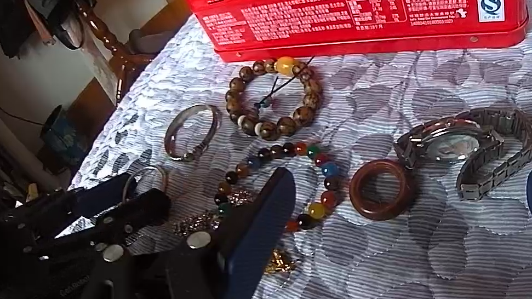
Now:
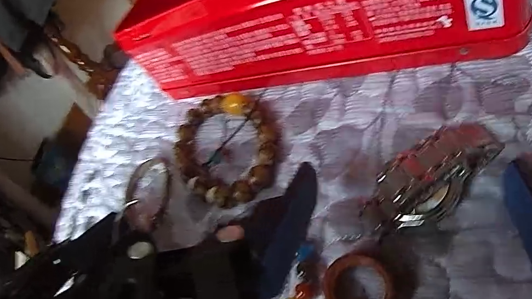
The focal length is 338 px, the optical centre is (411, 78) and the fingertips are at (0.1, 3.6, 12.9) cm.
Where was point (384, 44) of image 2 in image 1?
[415, 26]
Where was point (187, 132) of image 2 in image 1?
[239, 84]
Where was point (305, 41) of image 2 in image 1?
[355, 18]
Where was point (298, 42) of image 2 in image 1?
[349, 18]
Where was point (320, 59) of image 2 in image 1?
[364, 35]
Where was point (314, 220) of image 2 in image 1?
[343, 149]
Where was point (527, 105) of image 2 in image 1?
[517, 79]
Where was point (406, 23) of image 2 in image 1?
[433, 11]
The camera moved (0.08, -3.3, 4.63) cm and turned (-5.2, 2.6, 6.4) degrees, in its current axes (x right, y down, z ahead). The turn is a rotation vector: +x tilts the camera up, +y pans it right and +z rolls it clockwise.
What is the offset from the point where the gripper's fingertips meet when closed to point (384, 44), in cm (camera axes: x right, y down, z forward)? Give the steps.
In image 1: (415, 26)
Lens distortion: small
Corrected for the turn = (415, 26) rotated by (5.2, -2.6, -6.4) degrees = (392, -5)
Shift in y = -5 − 44 = -49 px
Pixels from centre = -5 − 78 = -83 px
Depth = (focal length × move down − pixels from centre × move ahead) / shift = (338 × (-3.3) − (-83) × 4.63) / (-49) = (-1115.4 − (-384.29)) / (-49) = -731.11 / (-49) = 14.9 cm
Right of the camera = (x − centre x) × depth / focal length = (384 − 411) × 14.9 / 338 = -1.2 cm
Down from the camera = (y − centre y) × depth / focal length = (44 − 78) × 14.9 / 338 = -1.5 cm
From the fingertips = (right, down, depth) − fingertips = (-1.2, -1.5, 14.9) − (0.1, 3.6, 12.9) = (-1.3, -5.1, 2.0) cm
Between the fingers? no
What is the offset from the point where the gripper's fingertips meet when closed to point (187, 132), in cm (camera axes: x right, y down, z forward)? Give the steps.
In image 1: (239, 84)
Lens distortion: too large to triangulate
Depth by eye ≈ 16.7 cm
Right of the camera ≈ -13.3 cm
Down from the camera ≈ 3.2 cm
From the fingertips = (right, down, depth) − fingertips = (-13.3, 3.2, 16.7) − (0.1, 3.6, 12.9) = (-13.4, -0.4, 3.8) cm
Between the fingers? no
